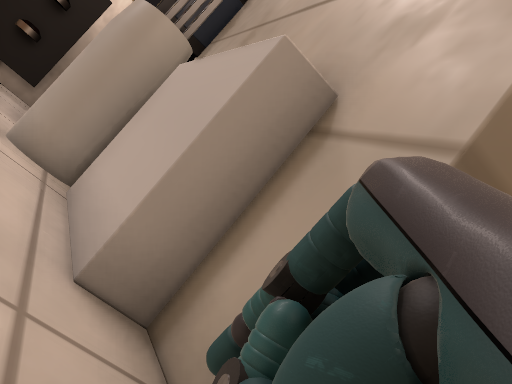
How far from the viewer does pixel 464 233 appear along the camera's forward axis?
80 millimetres

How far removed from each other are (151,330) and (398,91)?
18.4 centimetres

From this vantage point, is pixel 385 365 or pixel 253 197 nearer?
pixel 385 365

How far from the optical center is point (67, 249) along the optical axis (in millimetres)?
301

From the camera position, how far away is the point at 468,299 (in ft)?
0.226

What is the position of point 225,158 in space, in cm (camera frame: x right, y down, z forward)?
(-1.7, -1.9, 27.0)

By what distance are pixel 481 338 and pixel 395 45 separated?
0.246 m

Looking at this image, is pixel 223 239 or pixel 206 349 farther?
pixel 223 239

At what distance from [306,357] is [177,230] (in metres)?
0.189

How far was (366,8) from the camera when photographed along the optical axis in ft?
1.173

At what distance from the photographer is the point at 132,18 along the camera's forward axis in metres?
0.542

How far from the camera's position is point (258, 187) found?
0.281 m

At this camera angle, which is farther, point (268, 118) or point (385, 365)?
point (268, 118)

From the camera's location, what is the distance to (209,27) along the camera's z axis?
2.601 feet

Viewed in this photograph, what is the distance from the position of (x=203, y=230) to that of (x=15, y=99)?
1.111 m

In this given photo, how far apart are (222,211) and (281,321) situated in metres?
0.150

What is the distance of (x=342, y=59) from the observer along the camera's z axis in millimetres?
325

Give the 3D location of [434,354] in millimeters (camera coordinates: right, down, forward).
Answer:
(28, 25, 74)

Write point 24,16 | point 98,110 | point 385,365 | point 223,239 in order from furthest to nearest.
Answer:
1. point 24,16
2. point 98,110
3. point 223,239
4. point 385,365

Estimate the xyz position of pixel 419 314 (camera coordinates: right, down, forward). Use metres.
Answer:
(0.027, 0.020, 0.078)

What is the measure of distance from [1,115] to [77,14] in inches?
31.00

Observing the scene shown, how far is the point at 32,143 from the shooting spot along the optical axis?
20.38 inches

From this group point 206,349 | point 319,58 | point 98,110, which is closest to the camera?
point 206,349
